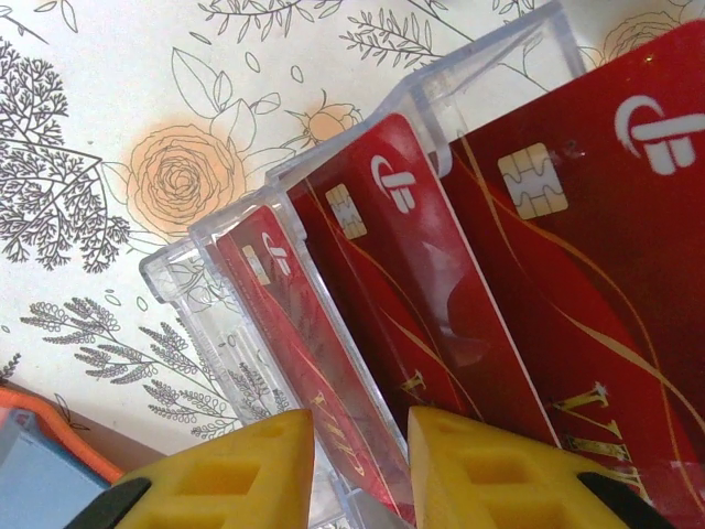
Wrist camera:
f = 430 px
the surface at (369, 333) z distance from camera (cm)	9
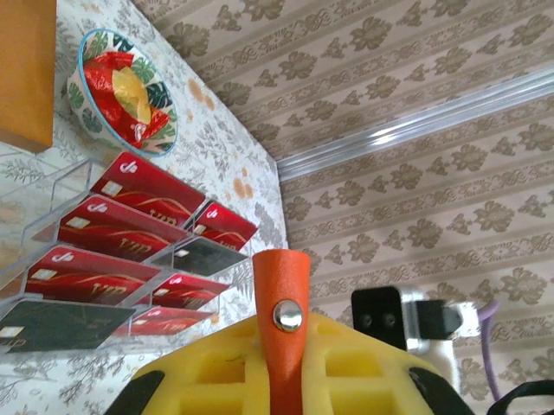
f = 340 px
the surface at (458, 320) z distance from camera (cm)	20
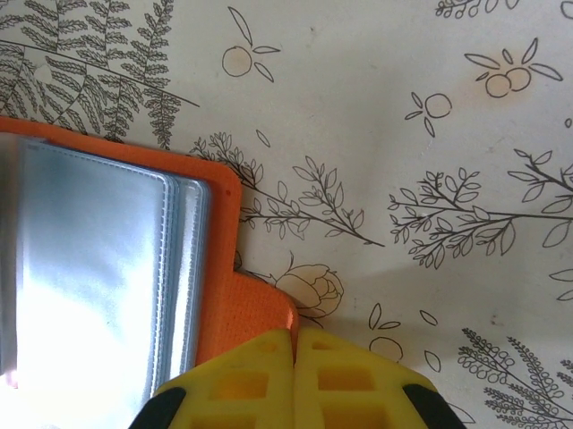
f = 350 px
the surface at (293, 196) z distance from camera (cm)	9
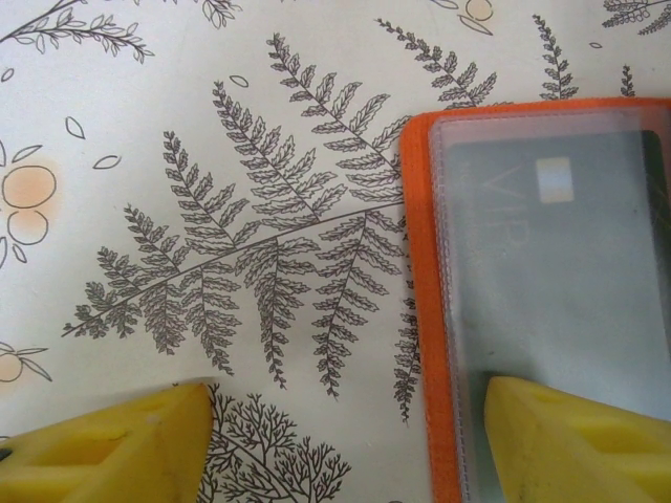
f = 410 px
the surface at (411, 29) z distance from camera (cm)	11
